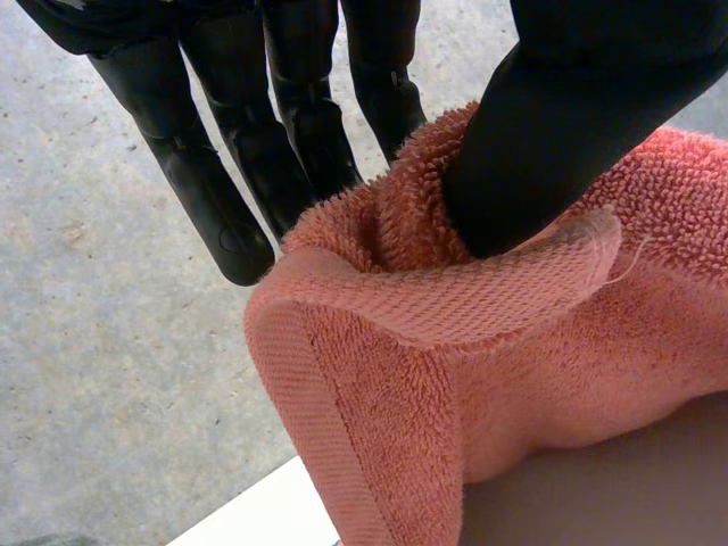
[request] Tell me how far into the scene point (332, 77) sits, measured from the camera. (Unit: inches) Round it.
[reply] 29 inches
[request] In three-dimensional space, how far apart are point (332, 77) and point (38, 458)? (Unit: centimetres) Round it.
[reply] 67 centimetres
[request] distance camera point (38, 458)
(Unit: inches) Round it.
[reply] 21 inches
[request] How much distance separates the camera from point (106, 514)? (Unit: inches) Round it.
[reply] 22 inches
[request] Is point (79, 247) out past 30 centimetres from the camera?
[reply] yep
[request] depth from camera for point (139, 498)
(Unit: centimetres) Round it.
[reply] 56 centimetres
